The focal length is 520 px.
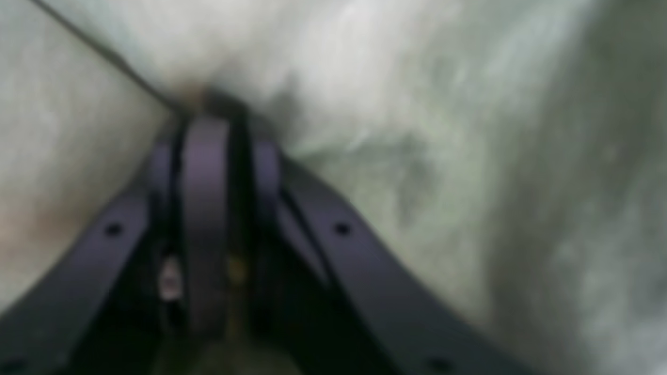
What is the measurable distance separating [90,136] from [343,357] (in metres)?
0.083

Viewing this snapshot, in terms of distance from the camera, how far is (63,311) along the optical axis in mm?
60

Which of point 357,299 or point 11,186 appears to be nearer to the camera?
point 357,299

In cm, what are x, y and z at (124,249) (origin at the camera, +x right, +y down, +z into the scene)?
(-3.2, 1.0, 7.4)

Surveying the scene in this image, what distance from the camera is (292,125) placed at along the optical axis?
0.408ft

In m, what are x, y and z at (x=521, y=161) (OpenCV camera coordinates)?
(0.042, -0.006, 0.128)

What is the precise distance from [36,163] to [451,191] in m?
0.098

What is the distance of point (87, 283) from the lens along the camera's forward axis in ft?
0.215

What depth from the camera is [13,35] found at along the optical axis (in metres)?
0.107

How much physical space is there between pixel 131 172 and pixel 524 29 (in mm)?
99

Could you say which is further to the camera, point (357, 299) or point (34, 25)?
point (34, 25)

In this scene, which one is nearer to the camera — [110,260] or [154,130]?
[110,260]

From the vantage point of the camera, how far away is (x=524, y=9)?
130 millimetres

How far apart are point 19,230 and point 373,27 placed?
100 mm

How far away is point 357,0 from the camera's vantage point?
120 mm

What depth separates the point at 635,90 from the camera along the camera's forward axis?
132 millimetres

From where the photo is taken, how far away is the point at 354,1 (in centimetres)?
12.0

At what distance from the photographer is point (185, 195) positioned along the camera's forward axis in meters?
0.090

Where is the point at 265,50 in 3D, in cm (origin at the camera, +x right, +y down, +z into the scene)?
(-1.6, -3.2, 11.9)

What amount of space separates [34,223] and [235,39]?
0.224ft
